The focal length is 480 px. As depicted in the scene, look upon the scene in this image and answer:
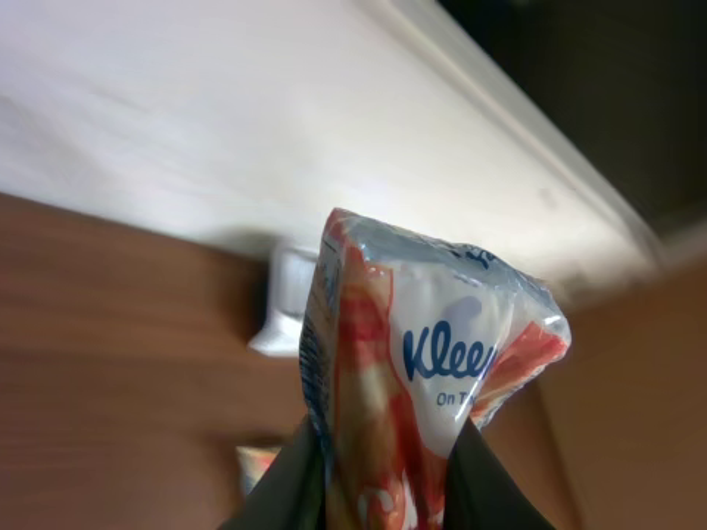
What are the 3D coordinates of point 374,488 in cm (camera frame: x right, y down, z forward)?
(0.3, 3.5, 7.5)

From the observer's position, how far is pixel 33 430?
41.5 cm

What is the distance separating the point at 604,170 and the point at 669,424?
54.2 cm

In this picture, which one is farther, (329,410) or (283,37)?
(283,37)

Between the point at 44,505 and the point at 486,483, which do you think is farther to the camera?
the point at 44,505

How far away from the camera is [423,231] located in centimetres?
68.0

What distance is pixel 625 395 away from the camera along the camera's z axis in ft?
3.218

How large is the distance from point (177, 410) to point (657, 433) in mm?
932

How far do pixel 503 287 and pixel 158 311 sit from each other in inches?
20.15

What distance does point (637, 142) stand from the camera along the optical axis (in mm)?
784

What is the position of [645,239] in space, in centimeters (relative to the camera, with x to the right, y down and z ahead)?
(57.7, -5.1, 89.9)

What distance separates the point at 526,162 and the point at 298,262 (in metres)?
0.301

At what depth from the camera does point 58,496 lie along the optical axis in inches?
16.01

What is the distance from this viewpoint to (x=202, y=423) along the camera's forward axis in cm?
51.9

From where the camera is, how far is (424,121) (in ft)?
1.534

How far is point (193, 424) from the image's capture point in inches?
20.10

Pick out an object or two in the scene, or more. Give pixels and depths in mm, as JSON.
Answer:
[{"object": "white boxy scanner", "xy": [285, 301], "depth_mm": 577}, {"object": "tissue pack", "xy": [423, 367], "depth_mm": 78}]

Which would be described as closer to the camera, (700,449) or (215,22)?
(215,22)
